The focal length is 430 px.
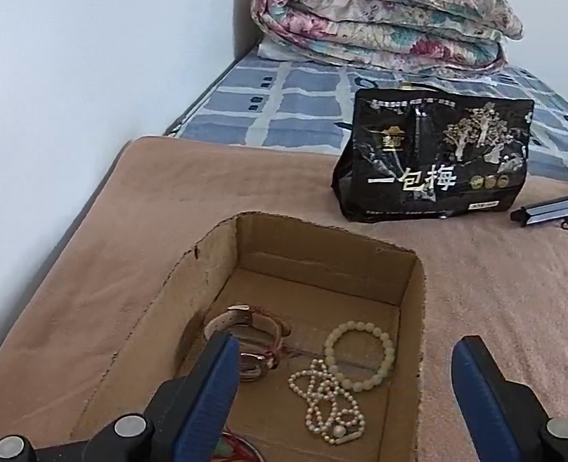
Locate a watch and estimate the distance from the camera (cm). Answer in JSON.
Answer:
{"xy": [247, 318], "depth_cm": 33.2}

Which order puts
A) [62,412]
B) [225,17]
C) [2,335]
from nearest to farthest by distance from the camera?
[62,412] → [2,335] → [225,17]

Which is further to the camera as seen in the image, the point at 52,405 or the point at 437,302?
the point at 437,302

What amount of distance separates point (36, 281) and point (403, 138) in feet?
1.357

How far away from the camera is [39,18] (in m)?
0.327

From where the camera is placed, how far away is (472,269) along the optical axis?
1.369ft

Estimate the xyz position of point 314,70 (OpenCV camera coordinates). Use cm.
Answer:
(7.0, -40.4, 104.2)

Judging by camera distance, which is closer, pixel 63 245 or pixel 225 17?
pixel 63 245

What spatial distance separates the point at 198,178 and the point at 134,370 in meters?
0.320

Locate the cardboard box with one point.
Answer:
(398, 323)

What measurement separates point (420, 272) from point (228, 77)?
0.803 m

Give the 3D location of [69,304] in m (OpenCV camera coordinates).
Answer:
(-0.194, 0.065, 0.353)

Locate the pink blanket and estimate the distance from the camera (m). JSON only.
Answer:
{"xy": [517, 294], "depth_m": 0.383}

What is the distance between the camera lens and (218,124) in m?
0.724

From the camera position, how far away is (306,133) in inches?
27.56

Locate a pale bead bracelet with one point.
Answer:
(360, 354)

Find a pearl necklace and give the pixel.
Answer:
(327, 407)

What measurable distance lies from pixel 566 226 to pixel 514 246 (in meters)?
0.122

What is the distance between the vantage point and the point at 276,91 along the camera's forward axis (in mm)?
898

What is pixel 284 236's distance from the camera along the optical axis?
0.372 m

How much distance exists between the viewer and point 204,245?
33.9 centimetres

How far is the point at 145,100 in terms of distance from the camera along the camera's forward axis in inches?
24.26
